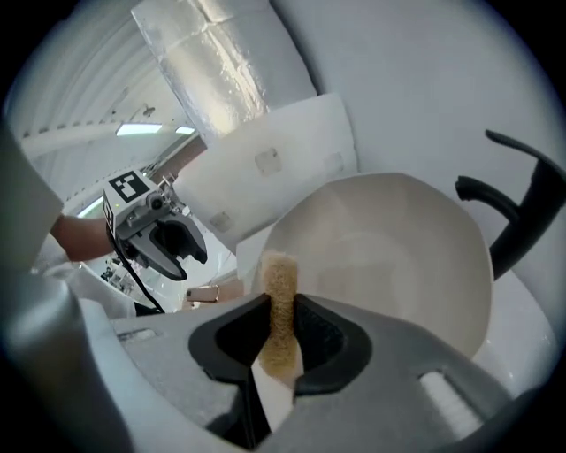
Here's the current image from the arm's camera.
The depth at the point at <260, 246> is 12.8 inches.
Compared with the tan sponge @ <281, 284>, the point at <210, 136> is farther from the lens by 8.0 inches.
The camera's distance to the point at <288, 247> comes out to 10.1 inches.
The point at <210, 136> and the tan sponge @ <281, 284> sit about 16.3 inches from each other.
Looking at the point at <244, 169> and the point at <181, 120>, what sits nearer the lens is the point at <244, 169>.
